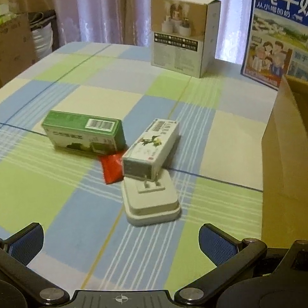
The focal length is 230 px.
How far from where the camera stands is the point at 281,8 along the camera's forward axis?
1.307ft

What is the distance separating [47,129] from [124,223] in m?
0.17

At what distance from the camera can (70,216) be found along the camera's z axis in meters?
0.26

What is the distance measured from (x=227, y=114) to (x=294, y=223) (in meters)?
0.29

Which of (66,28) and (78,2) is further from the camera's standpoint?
(66,28)

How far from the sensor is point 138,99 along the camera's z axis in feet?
1.48

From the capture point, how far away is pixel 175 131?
1.102 ft

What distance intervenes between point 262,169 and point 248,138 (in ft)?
0.23

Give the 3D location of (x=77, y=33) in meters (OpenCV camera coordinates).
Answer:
(-0.502, -0.846, 1.436)

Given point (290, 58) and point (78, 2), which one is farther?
point (78, 2)

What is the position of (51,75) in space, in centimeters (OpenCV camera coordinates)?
(-24.6, -20.0, 52.7)

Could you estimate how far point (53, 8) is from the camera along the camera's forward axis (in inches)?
52.78

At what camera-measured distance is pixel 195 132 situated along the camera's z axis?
1.262 ft

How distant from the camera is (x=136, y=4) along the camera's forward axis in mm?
1230

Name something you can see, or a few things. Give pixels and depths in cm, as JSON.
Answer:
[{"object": "beige product box", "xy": [181, 33], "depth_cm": 47.7}, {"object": "blue milk carton panel", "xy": [294, 31], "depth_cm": 41.0}]

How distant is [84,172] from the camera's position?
1.024ft

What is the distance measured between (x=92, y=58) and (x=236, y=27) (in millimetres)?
1013

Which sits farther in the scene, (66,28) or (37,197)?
(66,28)
